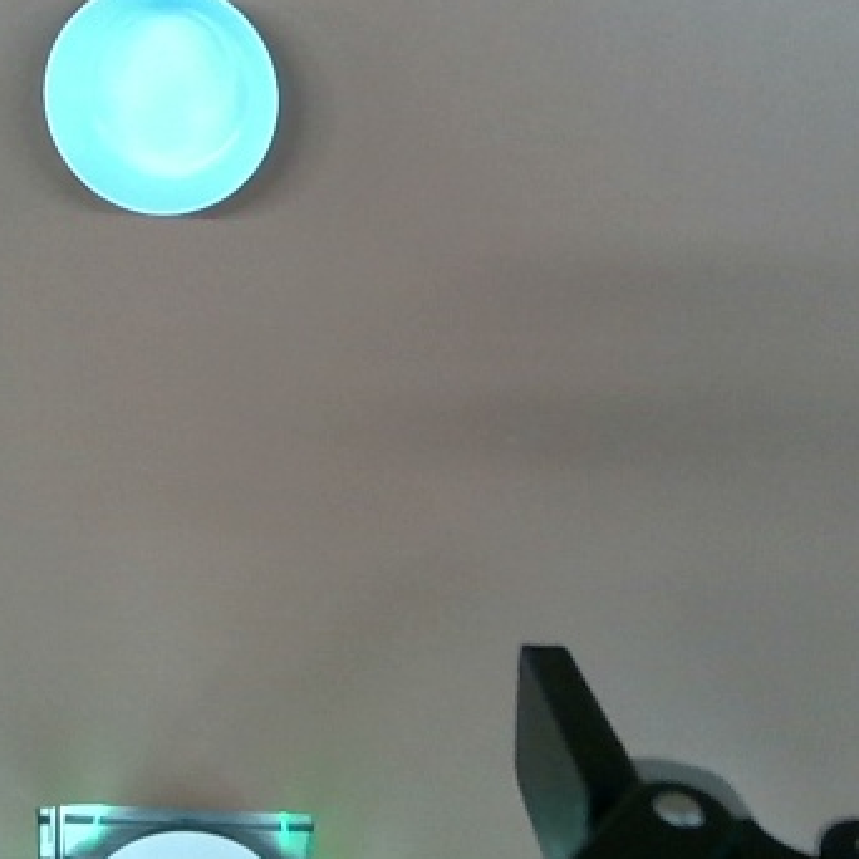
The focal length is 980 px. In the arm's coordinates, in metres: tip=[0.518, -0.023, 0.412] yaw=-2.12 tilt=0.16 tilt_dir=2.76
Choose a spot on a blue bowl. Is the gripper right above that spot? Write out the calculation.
Blue bowl: pixel (162, 76)
Going straight down, the gripper lands at: (258, 221)
Error right in the image ≈ -0.051 m
Error up in the image ≈ 0.083 m
Image right, in the arm's axes = (cos(yaw), sin(yaw)) = (cos(-2.12), sin(-2.12)) = (-0.522, -0.853)
Image up, in the arm's axes = (-sin(yaw), cos(yaw)) = (0.853, -0.522)
Move = error right · image right + error up · image up = -0.051 · (-0.522, -0.853) + 0.083 · (0.853, -0.522) = (0.097, 0.000) m
Goal = tip + move = (0.518, -0.023) + (0.097, 0.000) = (0.615, -0.023) m
Distance to move = √(0.097² + 0.000²) = 0.097 m
Lined up (within 0.02 m)? 0.097 ≥ 0.02, so no
